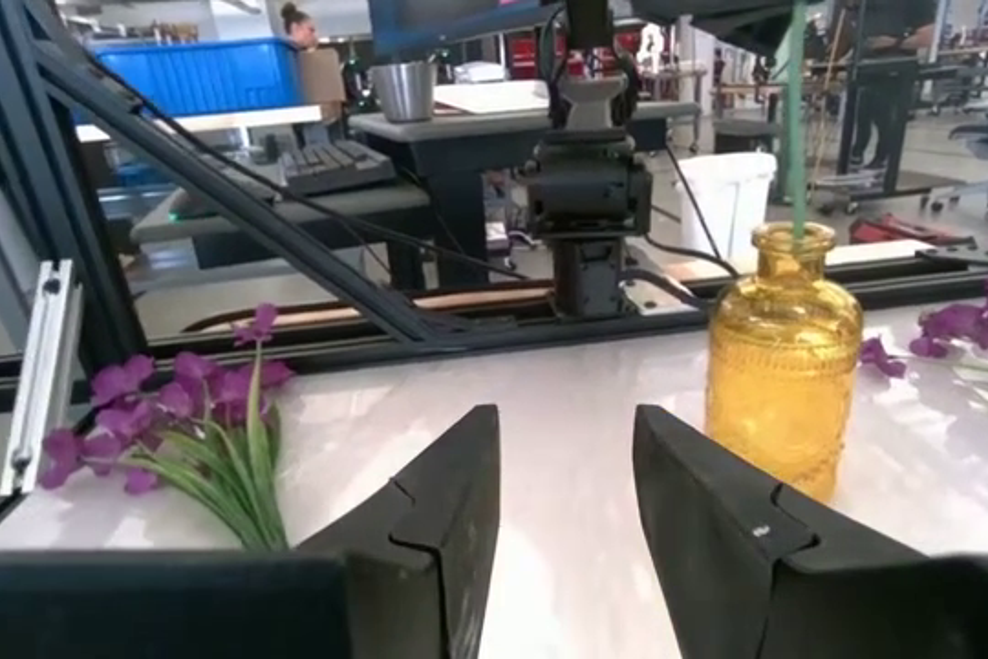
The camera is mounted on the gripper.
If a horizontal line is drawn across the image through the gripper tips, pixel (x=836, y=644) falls below it.
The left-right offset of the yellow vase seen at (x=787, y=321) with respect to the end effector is 4.3 inches right.
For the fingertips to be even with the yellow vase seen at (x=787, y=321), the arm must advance 5.8 inches.
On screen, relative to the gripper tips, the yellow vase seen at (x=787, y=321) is higher.
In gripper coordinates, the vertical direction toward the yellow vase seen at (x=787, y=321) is down.
